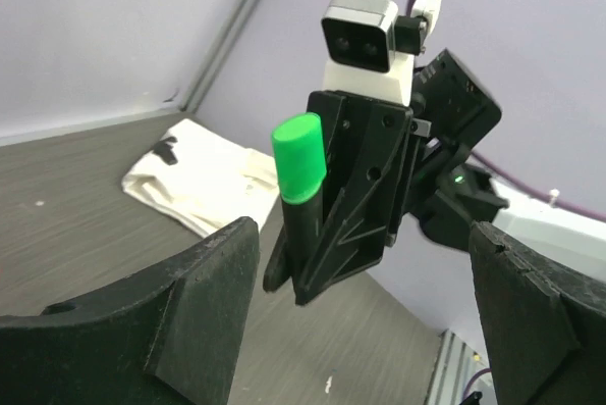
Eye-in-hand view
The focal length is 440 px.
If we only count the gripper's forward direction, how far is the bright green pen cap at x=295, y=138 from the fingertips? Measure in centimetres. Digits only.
4.8
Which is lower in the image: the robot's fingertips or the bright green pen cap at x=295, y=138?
the robot's fingertips
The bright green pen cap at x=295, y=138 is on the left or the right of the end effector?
left
